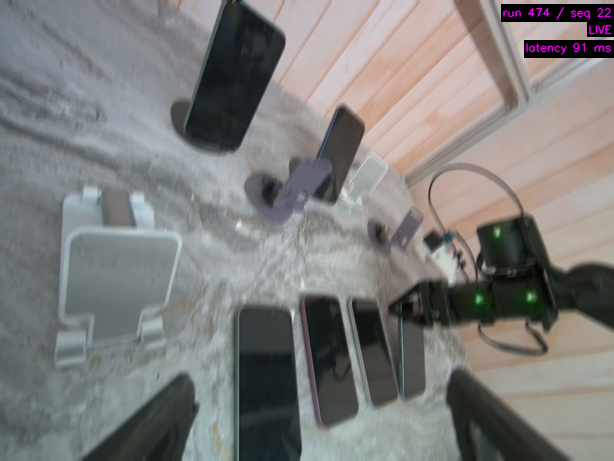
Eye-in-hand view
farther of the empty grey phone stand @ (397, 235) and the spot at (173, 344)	the empty grey phone stand @ (397, 235)
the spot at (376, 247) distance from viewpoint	0.552 meters
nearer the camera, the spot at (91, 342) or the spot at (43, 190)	the spot at (91, 342)
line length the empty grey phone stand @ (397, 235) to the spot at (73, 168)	0.498 meters
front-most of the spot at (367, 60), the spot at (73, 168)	the spot at (73, 168)
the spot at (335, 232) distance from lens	0.480 meters
